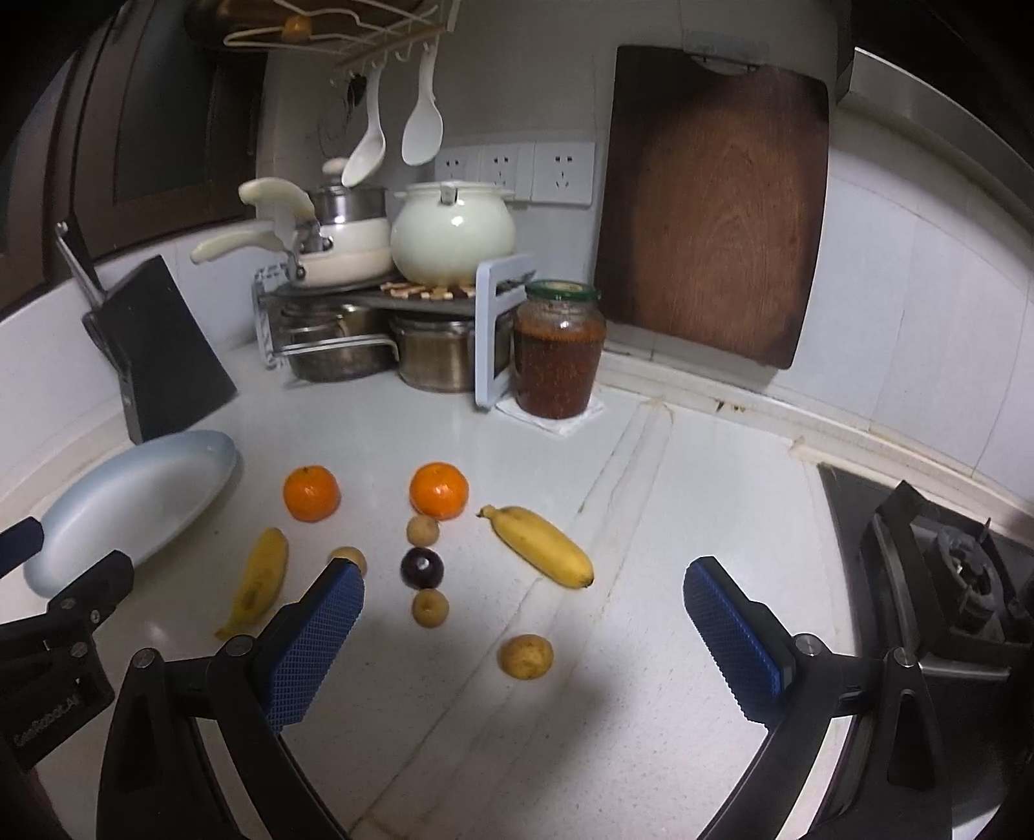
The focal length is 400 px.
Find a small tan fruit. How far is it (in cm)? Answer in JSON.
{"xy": [525, 657], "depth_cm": 18.8}
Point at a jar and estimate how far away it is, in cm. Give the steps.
Position in the image: (558, 327)
Edge pixels: (514, 344), (600, 355)
Size in the image = √((600 − 514)² + (355 − 344)²) = 87 px
Physical size ≈ 9.2 cm
Depth = focal length × physical size / size in the image = 400 × 9.2 / 87 = 42.3 cm
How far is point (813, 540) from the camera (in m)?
0.29
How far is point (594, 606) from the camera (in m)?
0.24
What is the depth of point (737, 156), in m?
0.31
